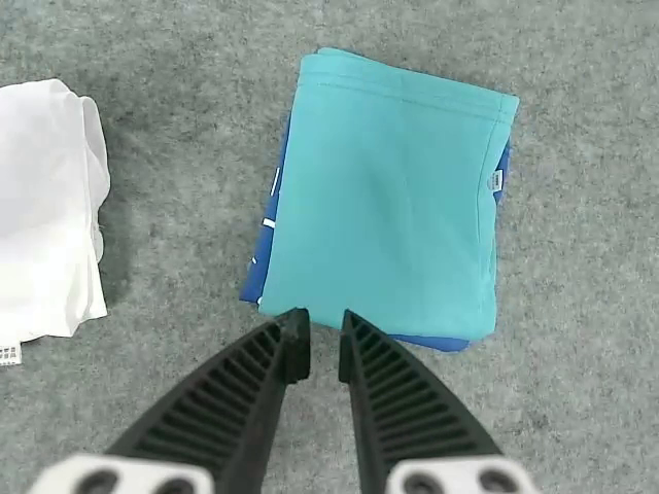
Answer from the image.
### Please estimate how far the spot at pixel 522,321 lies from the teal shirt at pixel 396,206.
14.4 centimeters

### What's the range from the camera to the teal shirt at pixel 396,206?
28.7 centimeters

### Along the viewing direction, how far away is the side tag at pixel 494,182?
29.8 centimeters

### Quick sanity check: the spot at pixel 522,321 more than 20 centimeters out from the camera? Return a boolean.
True

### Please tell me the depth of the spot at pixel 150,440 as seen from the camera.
8.1 centimeters

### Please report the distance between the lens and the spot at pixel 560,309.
35.7 centimeters

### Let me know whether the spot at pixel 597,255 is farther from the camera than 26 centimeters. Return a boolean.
True

